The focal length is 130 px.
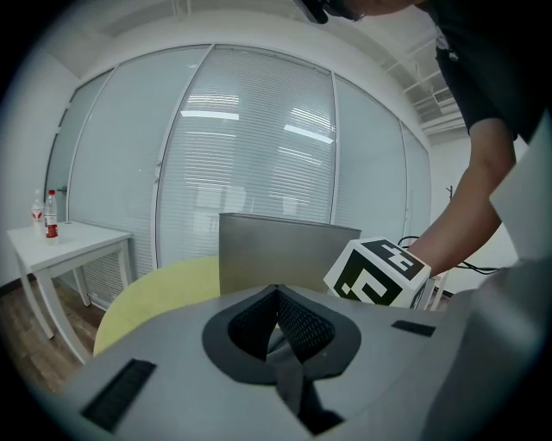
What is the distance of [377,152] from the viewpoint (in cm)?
94.3

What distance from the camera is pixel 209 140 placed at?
0.633 m

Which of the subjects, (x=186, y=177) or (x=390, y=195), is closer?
(x=186, y=177)

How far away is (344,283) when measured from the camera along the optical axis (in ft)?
0.379

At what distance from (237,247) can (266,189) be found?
54.3 cm

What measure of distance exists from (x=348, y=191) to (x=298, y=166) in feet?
1.380

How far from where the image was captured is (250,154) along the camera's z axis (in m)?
0.701

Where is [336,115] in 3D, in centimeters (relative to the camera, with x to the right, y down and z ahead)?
(46.9, -84.0, 80.5)

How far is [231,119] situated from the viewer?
2.126ft

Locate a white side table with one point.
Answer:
(61, 241)

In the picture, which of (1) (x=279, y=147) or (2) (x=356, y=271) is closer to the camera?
(2) (x=356, y=271)

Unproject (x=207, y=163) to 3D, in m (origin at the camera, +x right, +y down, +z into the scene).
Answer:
(-0.393, -0.333, 0.647)

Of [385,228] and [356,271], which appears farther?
[385,228]

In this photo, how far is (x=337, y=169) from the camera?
0.841 meters

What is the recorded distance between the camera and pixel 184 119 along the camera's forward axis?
0.572m

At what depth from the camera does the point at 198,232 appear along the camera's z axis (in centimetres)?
67.4

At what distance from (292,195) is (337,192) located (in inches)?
13.49

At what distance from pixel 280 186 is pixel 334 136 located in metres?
0.585
